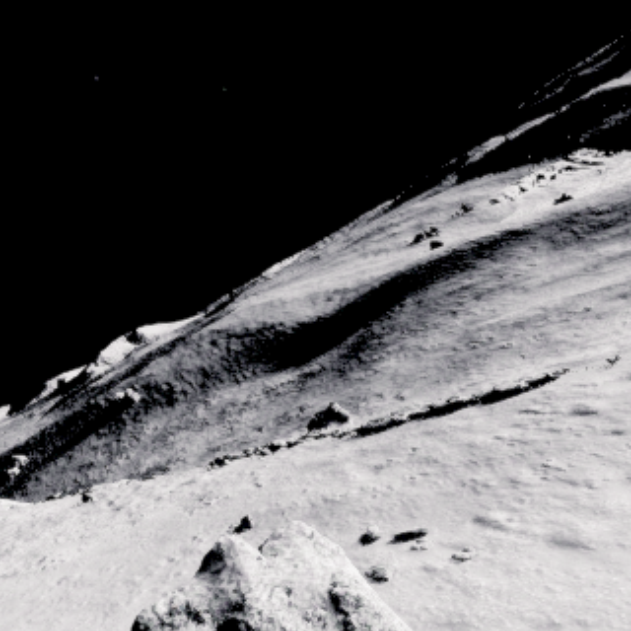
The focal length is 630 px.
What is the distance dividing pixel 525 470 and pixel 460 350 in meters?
34.8

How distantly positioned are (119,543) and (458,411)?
44.5 ft

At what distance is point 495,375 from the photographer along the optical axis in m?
40.1

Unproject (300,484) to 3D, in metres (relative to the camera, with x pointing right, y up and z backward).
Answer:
(-0.52, -5.66, -21.33)

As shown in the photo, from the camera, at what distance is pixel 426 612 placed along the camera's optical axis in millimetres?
10706

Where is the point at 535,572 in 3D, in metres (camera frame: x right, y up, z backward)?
(3.82, -4.48, -11.26)

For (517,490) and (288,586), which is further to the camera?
(517,490)

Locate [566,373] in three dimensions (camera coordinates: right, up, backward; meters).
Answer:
(10.59, -2.47, -27.12)

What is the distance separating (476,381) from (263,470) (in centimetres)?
1994

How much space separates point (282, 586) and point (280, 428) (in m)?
56.0

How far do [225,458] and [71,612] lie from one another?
19.5 m

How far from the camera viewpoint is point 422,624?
10.3 meters

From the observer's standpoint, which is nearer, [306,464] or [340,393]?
[306,464]

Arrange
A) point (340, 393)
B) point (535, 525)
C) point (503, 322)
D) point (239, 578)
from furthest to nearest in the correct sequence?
point (340, 393) → point (503, 322) → point (535, 525) → point (239, 578)

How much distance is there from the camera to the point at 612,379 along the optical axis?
70.8 feet

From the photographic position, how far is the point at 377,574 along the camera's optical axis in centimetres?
1251

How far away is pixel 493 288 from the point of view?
229 feet

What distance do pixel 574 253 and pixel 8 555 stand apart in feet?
207

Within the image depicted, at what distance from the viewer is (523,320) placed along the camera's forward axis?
165ft

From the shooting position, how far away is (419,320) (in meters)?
74.0

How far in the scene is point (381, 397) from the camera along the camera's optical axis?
50227 millimetres

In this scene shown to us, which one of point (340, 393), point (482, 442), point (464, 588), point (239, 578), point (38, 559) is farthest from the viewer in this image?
point (340, 393)
